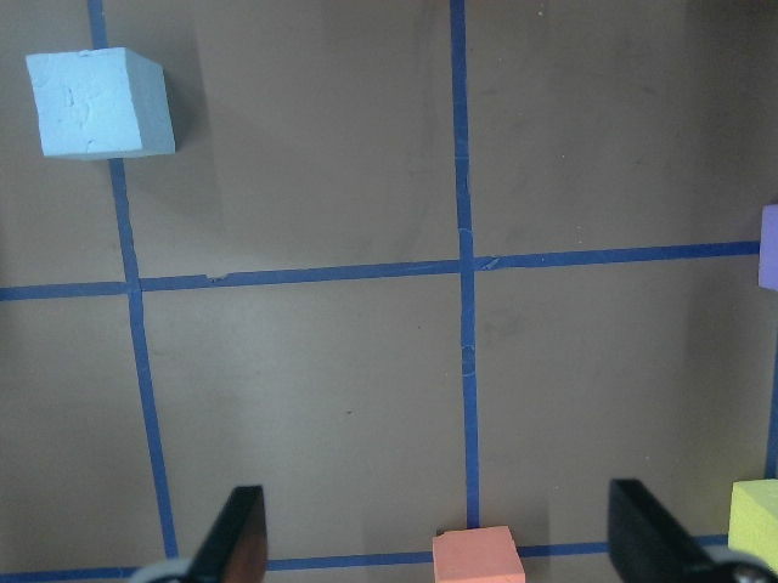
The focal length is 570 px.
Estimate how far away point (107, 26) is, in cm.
38.1
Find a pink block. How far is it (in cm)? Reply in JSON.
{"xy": [481, 555], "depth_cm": 42.0}
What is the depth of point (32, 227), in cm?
40.7
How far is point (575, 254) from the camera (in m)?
0.411
